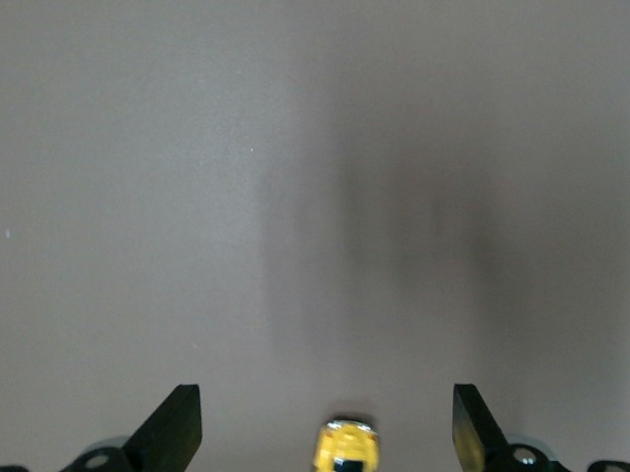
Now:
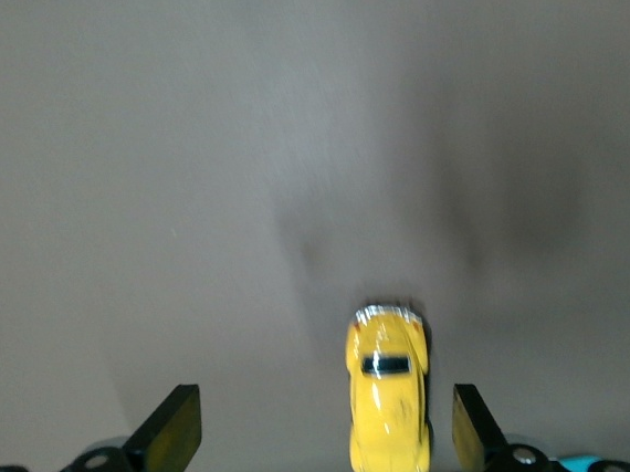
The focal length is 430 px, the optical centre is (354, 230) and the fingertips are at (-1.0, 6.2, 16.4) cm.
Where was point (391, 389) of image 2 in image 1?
out of view
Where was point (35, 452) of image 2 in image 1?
out of view
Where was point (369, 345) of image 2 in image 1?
[335, 448]
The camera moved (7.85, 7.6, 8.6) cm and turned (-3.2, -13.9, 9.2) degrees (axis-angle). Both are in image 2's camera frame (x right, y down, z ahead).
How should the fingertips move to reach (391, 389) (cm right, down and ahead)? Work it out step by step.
Same point in image 1: out of view, so can't triangulate
Estimated depth ≈ 22.1 cm
Right of the camera = (x - centre x) * depth / focal length = (391 - 354) * 22.1 / 430 = 1.9 cm
Down from the camera = (y - centre y) * depth / focal length = (389 - 230) * 22.1 / 430 = 8.2 cm
From the fingertips = (right, down, depth) - fingertips = (1.9, 8.2, 22.1) - (-1.0, 6.2, 16.4) = (2.9, 2.0, 5.7) cm
Between the fingers? no
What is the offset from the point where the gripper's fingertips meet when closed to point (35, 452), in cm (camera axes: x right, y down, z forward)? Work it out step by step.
Same point in image 1: out of view, so can't triangulate
Estimated depth ≈ 27.5 cm
Right of the camera ≈ -20.6 cm
Down from the camera ≈ 14.4 cm
From the fingertips = (right, down, depth) - fingertips = (-20.6, 14.4, 27.5) - (-1.0, 6.2, 16.4) = (-19.6, 8.2, 11.1) cm
Between the fingers? no
